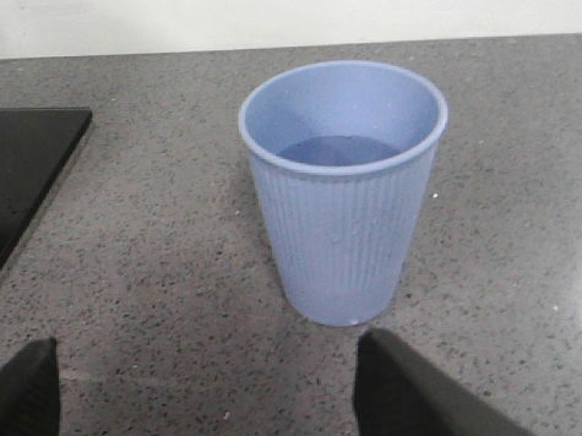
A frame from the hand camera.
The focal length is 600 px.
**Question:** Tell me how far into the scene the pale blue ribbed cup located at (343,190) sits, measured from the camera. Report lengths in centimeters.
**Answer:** That's 22.1 centimeters.

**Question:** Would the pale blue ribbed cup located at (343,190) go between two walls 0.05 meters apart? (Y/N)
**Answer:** N

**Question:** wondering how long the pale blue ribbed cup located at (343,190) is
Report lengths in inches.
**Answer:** 4.6 inches end to end.

